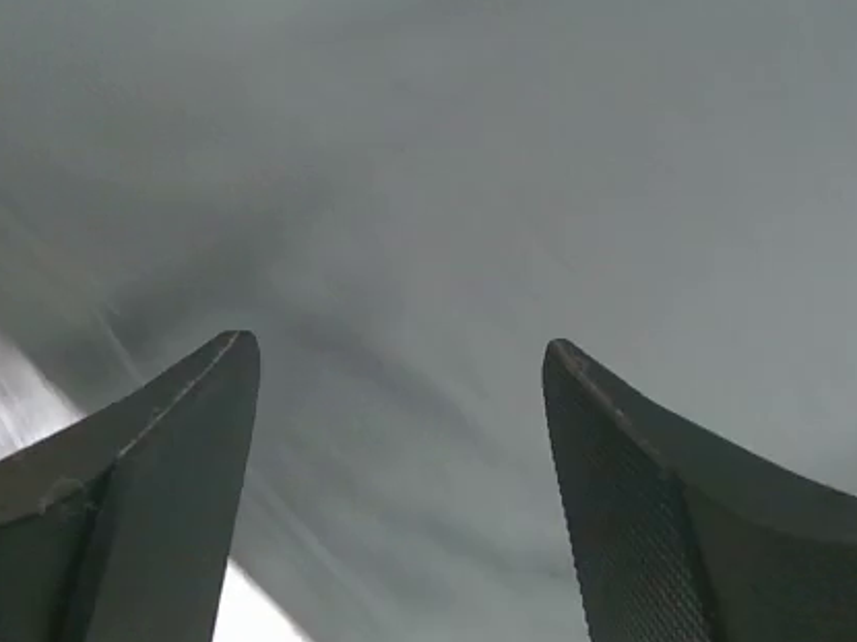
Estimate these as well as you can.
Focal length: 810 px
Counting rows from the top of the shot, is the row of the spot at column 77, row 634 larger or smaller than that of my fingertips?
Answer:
Larger
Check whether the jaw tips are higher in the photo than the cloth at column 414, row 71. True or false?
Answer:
False
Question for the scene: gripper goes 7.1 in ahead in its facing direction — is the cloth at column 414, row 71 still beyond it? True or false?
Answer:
False
